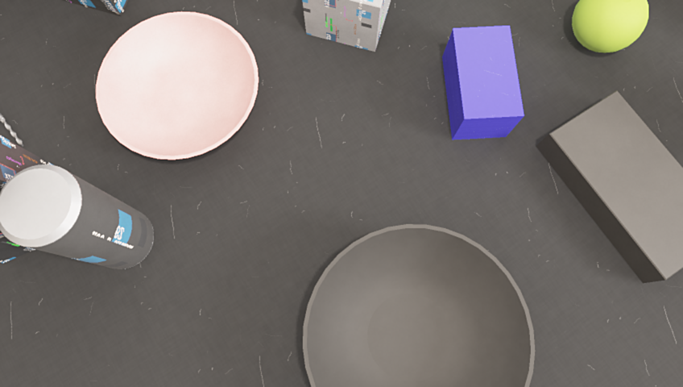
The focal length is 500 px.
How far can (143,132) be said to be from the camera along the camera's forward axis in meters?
0.453

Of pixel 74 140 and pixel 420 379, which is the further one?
pixel 74 140

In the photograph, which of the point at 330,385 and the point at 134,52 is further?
the point at 134,52

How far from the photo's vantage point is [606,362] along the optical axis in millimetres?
413

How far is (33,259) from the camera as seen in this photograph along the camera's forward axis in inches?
17.10

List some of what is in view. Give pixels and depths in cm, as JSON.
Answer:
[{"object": "can", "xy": [72, 218], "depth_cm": 30.9}]

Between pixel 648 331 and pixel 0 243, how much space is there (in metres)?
0.533

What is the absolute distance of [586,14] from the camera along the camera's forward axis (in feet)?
1.471

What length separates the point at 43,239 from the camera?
30.5 centimetres

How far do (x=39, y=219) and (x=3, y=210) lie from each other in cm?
2.4

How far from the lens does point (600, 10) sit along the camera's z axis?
1.441 feet

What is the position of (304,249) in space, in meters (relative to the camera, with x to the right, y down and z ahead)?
(-0.033, 0.049, 0.437)

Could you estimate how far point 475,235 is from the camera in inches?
17.32

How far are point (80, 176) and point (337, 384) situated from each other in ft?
0.961

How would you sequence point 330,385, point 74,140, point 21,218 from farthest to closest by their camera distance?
point 74,140 > point 330,385 > point 21,218

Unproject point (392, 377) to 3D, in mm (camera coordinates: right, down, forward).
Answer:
(41, 149, 406)

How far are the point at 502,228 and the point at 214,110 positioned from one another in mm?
282

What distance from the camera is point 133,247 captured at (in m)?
0.399
